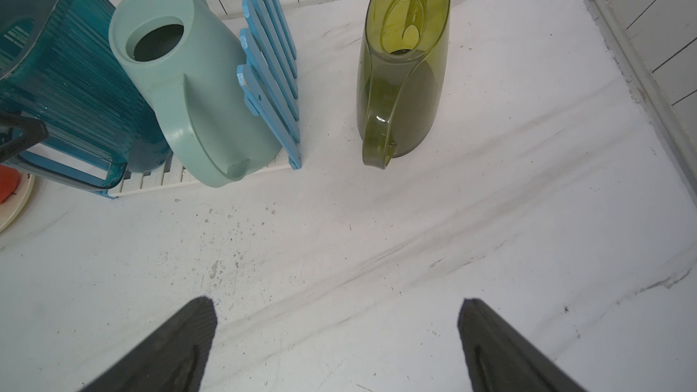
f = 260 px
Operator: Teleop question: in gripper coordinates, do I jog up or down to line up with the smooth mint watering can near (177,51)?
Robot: Up
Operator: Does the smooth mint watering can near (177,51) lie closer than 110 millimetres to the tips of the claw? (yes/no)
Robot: No
